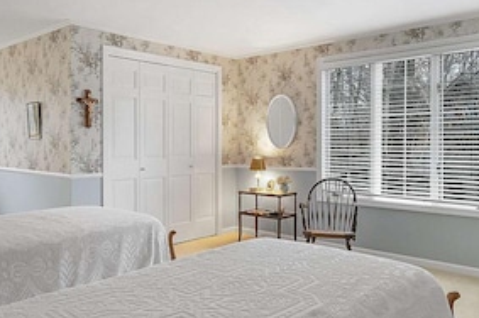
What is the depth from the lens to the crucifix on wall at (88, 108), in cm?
480.1
